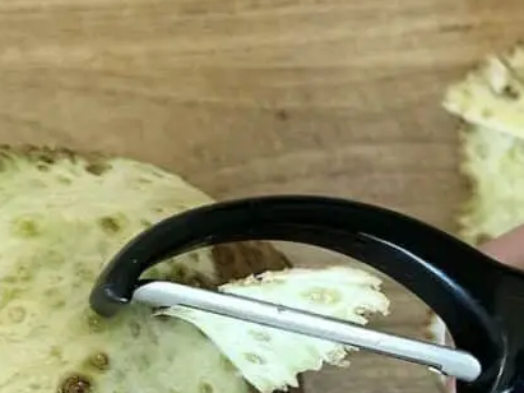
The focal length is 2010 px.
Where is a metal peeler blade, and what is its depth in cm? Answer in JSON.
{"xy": [310, 327], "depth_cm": 32.7}
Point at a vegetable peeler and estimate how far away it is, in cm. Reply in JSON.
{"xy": [462, 290], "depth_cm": 32.7}
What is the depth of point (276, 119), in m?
0.434
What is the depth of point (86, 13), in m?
0.442
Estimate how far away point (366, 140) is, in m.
0.433
